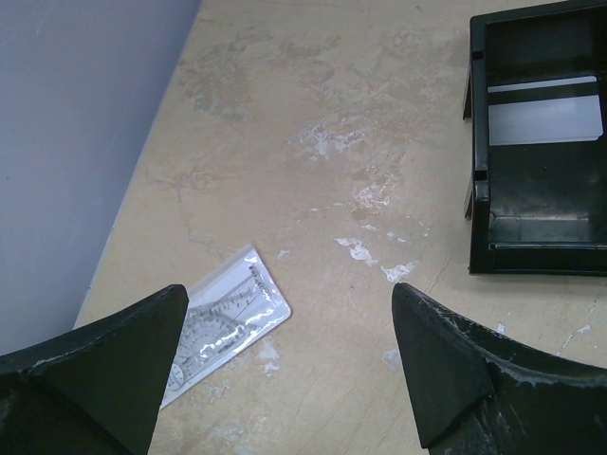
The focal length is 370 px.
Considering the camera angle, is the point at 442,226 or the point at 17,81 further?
the point at 17,81

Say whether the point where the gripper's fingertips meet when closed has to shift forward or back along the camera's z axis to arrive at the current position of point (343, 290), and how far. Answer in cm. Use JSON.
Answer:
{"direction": "forward", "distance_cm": 17.4}

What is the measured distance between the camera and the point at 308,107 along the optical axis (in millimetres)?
381

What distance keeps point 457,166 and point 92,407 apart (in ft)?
1.016

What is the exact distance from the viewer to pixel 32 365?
0.227 ft

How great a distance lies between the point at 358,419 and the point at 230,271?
173 mm

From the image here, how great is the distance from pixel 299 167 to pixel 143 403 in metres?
0.286

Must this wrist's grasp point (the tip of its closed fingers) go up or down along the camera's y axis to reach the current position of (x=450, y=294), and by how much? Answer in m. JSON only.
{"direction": "down", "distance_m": 0.026}

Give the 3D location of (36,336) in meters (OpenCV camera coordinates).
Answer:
(-0.304, 0.119, 0.407)

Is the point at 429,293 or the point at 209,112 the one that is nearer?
the point at 429,293

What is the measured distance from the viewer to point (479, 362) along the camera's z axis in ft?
0.249

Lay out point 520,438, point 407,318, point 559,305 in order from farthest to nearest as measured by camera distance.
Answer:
point 559,305
point 407,318
point 520,438

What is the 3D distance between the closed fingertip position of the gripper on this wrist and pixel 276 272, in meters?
0.200

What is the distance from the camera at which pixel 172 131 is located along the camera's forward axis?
0.435 metres

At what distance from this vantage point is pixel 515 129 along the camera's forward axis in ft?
1.005

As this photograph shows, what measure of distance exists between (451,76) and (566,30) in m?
0.090

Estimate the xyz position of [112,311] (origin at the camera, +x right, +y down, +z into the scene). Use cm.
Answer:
(-21.3, 8.8, 39.8)

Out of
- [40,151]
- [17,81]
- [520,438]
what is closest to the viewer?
[520,438]

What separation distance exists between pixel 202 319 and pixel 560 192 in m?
0.327

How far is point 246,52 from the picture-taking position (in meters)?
0.430

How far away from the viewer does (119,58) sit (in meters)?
0.420

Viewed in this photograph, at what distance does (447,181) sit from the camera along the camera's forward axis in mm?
316

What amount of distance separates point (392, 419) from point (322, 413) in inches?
2.21

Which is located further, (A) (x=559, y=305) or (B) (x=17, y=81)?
(B) (x=17, y=81)

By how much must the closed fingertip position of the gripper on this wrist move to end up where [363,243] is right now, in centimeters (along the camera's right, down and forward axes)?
(5.7, -1.4, 17.8)

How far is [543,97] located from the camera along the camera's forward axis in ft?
1.000

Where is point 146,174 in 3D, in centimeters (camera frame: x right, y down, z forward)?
(-19.0, -6.6, 43.1)
